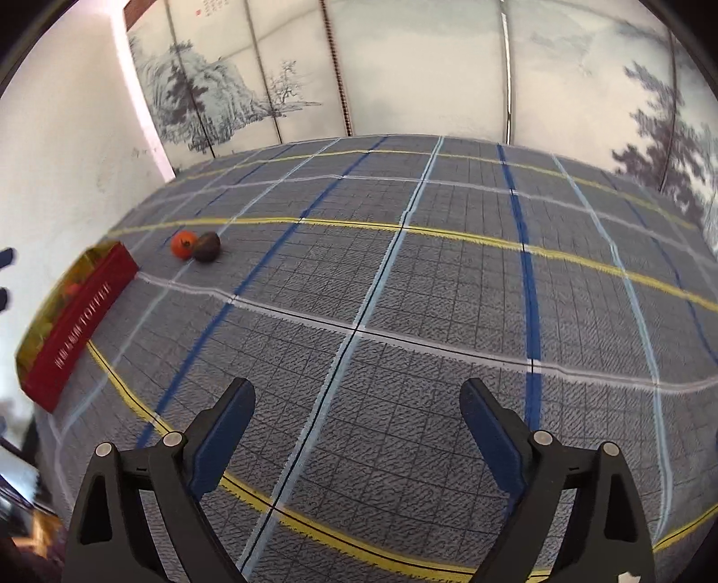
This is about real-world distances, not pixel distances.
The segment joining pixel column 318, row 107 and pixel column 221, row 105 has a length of 25.2 inches.
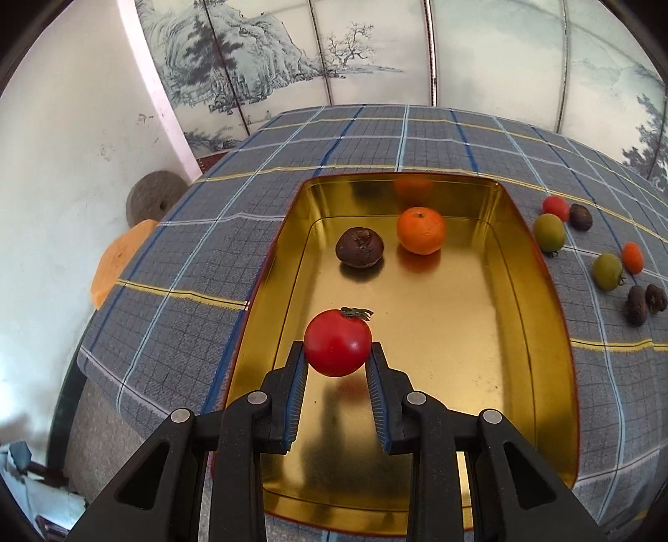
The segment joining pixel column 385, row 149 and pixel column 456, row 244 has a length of 8.1 inches.
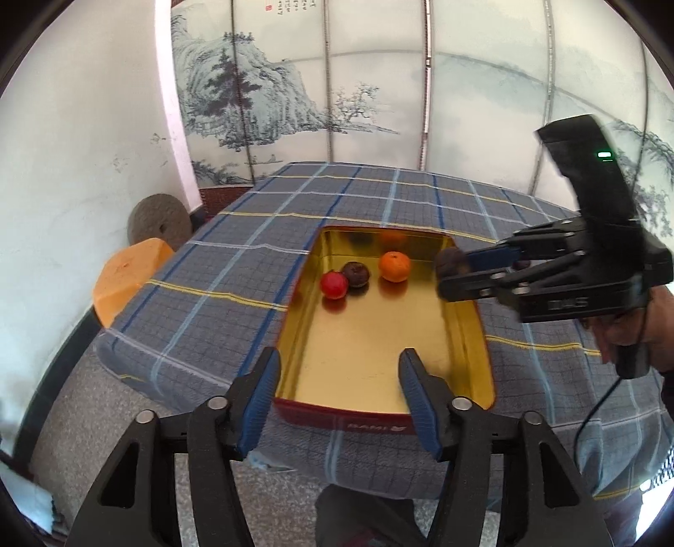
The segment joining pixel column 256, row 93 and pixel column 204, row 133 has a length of 17.6 inches.
